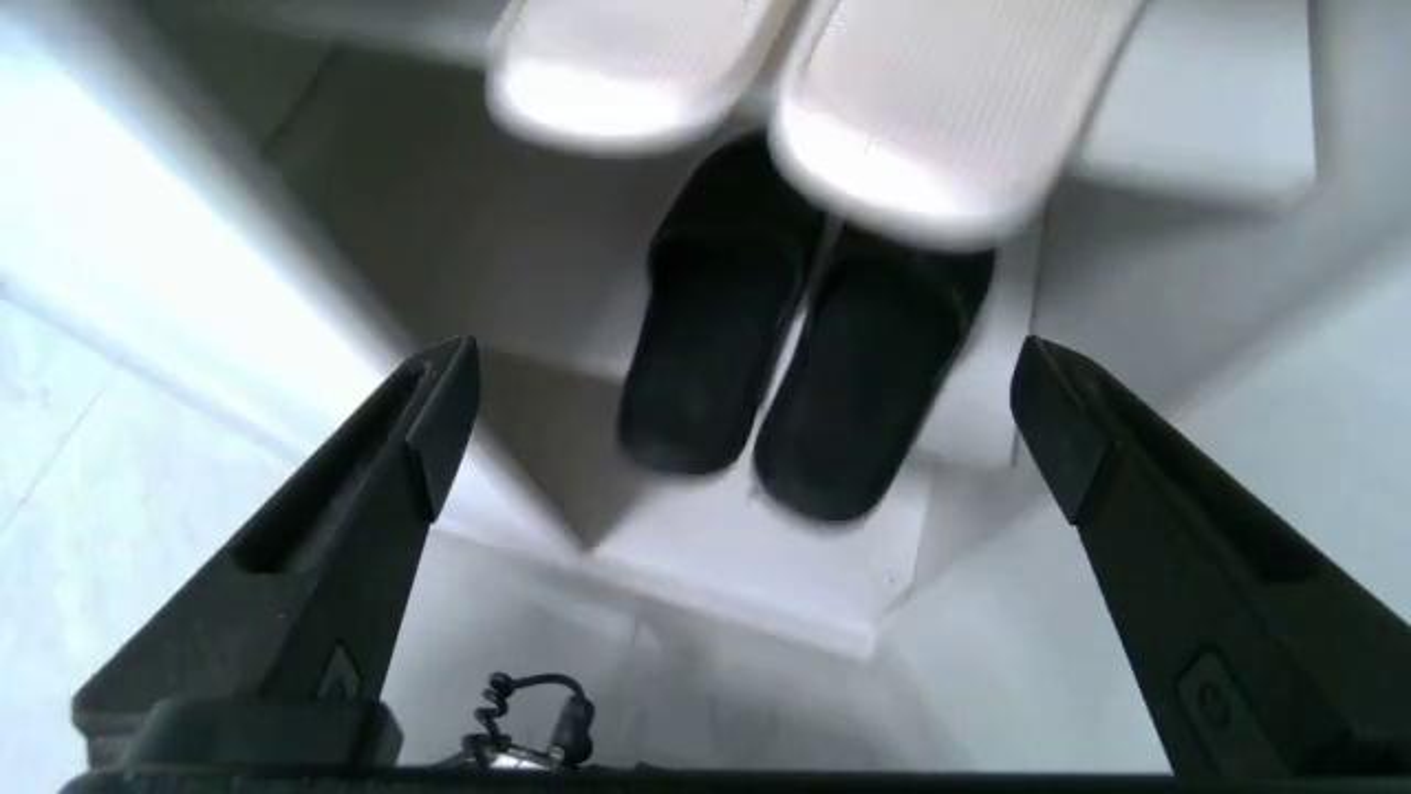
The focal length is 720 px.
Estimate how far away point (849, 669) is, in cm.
74.4
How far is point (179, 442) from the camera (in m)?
0.897
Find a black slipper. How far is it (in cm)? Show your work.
Position in the image: (741, 228)
Opposite edges: (659, 471), (766, 149)
Span in pixels = sqrt((766 - 659)^2 + (471 - 149)^2) = 339 px
Actual span: about 20.9 cm
Depth = focal length * actual span / span in pixels = 720 * 20.9 / 339 = 44.4 cm
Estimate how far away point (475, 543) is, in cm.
82.1
